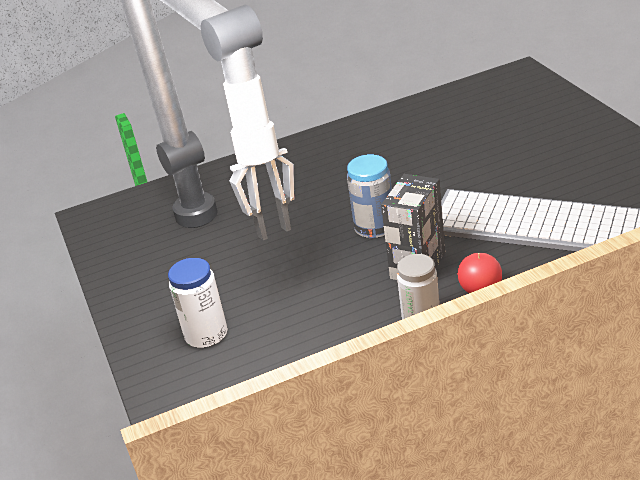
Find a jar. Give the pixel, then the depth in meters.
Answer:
(197, 302), 1.531 meters

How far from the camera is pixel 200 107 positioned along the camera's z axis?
13.791 feet

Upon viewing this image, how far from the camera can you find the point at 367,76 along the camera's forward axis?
4.22m

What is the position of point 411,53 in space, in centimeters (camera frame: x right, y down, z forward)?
(40.8, -83.1, 434.4)

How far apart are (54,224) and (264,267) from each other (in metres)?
2.06

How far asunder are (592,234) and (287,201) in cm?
53.2

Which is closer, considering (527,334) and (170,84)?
(527,334)

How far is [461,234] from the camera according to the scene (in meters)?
1.73

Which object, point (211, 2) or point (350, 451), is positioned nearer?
point (350, 451)

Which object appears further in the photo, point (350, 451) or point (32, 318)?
point (32, 318)

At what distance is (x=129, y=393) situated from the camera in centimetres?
152.9

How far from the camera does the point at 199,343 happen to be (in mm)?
1580

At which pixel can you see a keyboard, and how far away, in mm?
(533, 220), 1725 mm

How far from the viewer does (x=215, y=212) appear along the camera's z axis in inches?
74.54

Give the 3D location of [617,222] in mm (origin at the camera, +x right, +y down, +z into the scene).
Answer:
(513, -30, 1682)

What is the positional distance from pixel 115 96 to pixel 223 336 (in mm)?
3024

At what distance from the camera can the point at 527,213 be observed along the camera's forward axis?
1740mm

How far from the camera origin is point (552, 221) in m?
1.71

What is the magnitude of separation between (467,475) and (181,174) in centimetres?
91.2
